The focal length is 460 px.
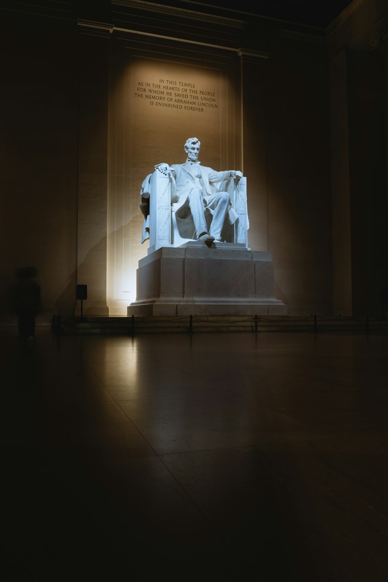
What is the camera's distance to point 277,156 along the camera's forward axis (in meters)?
14.3

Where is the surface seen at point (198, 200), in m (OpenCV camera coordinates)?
(0.10, -2.02, 10.20)

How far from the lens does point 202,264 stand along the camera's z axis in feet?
31.5

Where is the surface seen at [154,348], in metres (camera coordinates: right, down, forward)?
(-0.43, 0.63, 5.00)

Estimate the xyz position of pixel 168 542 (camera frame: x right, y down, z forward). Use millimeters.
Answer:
(-50, 485, 882)

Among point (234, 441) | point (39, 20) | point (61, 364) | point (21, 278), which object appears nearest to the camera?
point (234, 441)

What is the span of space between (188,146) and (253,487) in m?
10.6

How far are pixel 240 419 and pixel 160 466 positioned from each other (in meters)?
0.60

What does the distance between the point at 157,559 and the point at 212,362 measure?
9.34 ft

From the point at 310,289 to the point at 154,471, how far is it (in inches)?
534

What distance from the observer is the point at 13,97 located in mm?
12102

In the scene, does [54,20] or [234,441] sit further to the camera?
[54,20]

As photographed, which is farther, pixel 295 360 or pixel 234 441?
pixel 295 360

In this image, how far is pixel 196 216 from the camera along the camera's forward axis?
10.2 m

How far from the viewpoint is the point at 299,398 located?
2.21 meters

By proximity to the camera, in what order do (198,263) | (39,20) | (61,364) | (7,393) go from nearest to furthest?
(7,393), (61,364), (198,263), (39,20)

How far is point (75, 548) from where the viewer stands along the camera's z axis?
0.87 meters

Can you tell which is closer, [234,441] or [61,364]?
[234,441]

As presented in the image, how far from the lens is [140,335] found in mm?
7539

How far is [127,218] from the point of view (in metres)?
13.0

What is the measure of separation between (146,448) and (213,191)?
10.2m

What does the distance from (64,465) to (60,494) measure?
202 mm

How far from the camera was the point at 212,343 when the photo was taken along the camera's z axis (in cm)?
570
